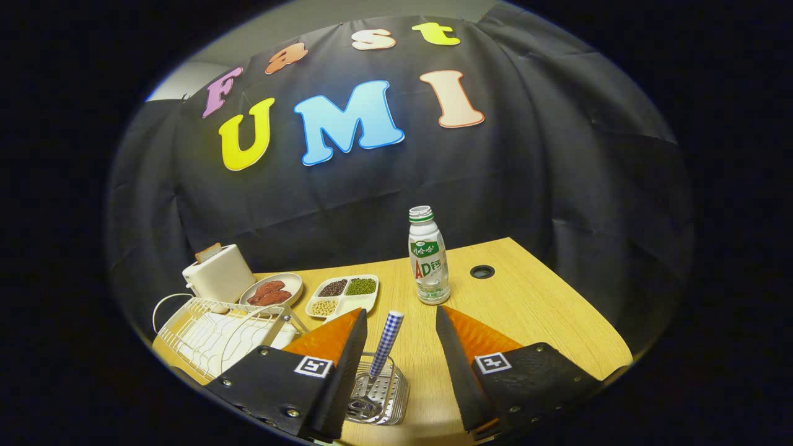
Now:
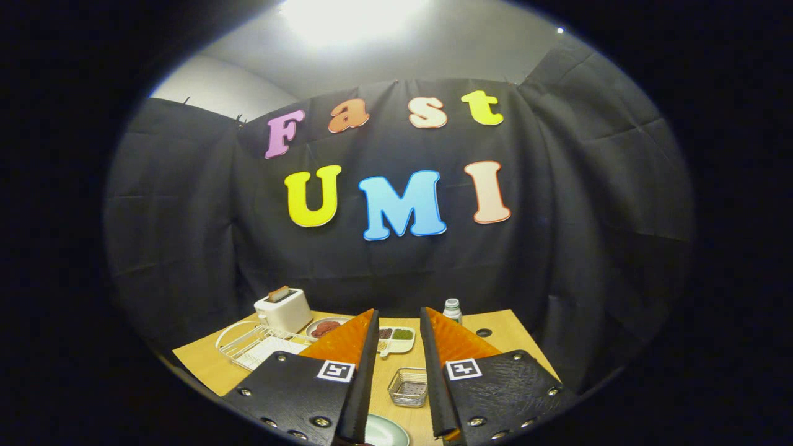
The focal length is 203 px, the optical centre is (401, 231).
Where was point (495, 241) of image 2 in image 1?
[470, 148]
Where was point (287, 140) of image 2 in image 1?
[223, 95]
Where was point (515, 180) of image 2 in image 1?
[482, 86]
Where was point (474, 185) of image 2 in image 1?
[433, 91]
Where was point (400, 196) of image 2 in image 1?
[342, 109]
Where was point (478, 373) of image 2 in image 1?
on the gripper
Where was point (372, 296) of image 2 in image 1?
[324, 239]
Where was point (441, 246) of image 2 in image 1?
[401, 158]
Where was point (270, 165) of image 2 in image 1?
[207, 123]
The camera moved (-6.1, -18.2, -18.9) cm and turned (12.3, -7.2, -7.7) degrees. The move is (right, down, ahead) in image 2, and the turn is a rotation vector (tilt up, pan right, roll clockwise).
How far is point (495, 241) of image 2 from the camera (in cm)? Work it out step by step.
In image 1: (470, 148)
Lens distortion: too large to triangulate
Depth by eye ≈ 78.7 cm
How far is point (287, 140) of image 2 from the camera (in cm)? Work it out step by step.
In image 1: (223, 95)
Lens distortion: too large to triangulate
Depth by eye ≈ 83.9 cm
